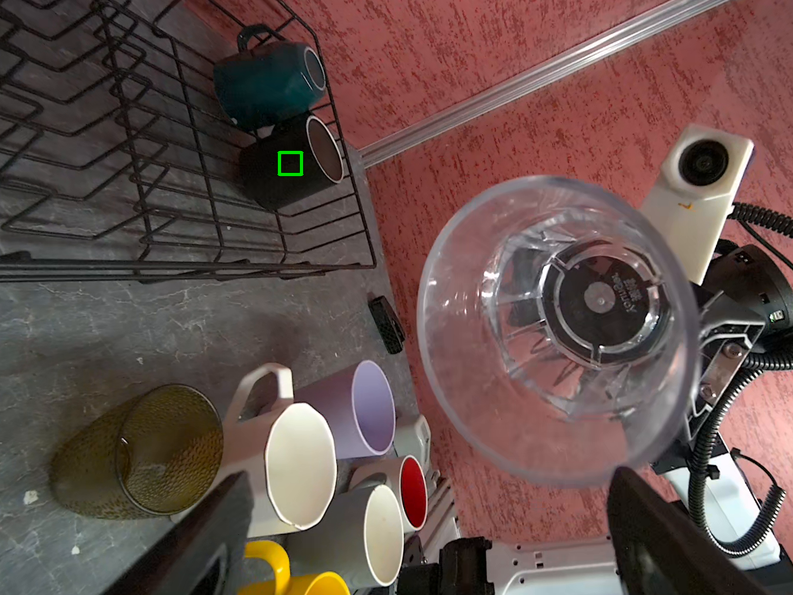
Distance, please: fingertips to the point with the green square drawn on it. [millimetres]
Something like 434 mm.
